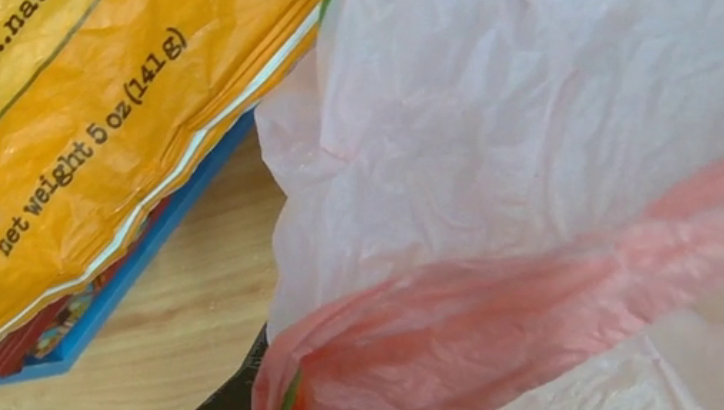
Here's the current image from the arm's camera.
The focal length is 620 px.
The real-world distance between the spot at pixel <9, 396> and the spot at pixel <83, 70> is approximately 29.1 centimetres.
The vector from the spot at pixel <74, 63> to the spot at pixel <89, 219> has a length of 4.8 centimetres.
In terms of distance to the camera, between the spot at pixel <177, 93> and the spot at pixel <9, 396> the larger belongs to the spot at pixel <9, 396>.
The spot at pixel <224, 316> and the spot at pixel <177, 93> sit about 19.7 centimetres from each other.
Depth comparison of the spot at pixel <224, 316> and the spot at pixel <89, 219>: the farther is the spot at pixel <224, 316>.
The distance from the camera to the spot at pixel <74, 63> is 18.5 centimetres.
